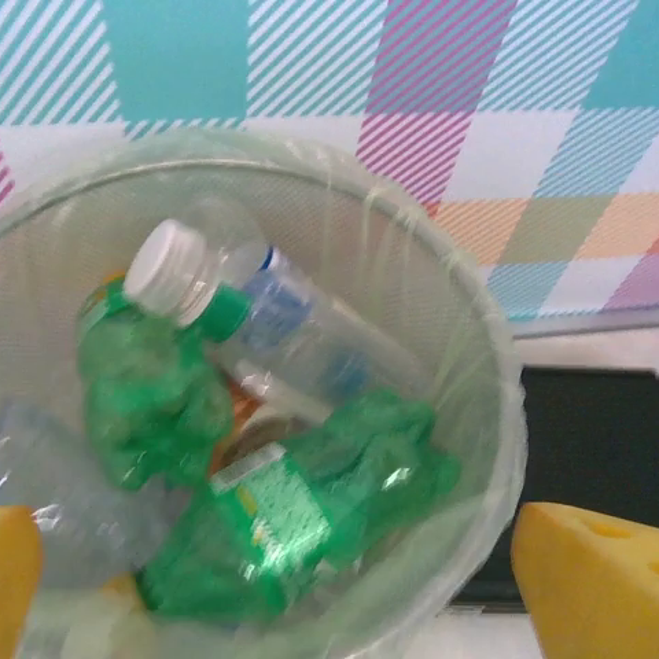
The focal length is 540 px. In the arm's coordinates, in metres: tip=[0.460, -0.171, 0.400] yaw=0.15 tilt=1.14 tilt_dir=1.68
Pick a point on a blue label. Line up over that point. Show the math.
Blue label: at (273, 299)
Where the gripper would land: (246, 644)
Offset right in the picture ≈ 0.008 m
Offset up in the picture ≈ 0.142 m
Picture right, in the arm's axes = (cos(yaw), sin(yaw)) = (cos(0.15), sin(0.15)) = (0.989, 0.149)
Picture up, in the arm's axes = (-sin(yaw), cos(yaw)) = (-0.149, 0.989)
Move = offset right × picture right + offset up × picture up = 0.008 × (0.989, 0.149) + 0.142 × (-0.149, 0.989) = (-0.013, 0.142) m
New position = tip + move = (0.460, -0.171) + (-0.013, 0.142) = (0.447, -0.029) m
Length of the move = √((-0.013)² + 0.142²) = 0.143 m
Lined up already (within 0.02 m)? 0.143 ≥ 0.02, so no
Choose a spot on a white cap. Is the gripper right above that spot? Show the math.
White cap: at (169, 269)
Where the gripper would land: (246, 644)
Offset right in the picture ≈ -0.039 m
Offset up in the picture ≈ 0.139 m
Picture right, in the arm's axes = (cos(yaw), sin(yaw)) = (cos(0.15), sin(0.15)) = (0.989, 0.149)
Picture up, in the arm's axes = (-sin(yaw), cos(yaw)) = (-0.149, 0.989)
Move = offset right × picture right + offset up × picture up = -0.039 × (0.989, 0.149) + 0.139 × (-0.149, 0.989) = (-0.059, 0.132) m
New position = tip + move = (0.460, -0.171) + (-0.059, 0.132) = (0.401, -0.039) m
Length of the move = √((-0.059)² + 0.132²) = 0.145 m
Lined up (within 0.02 m)? 0.145 ≥ 0.02, so no
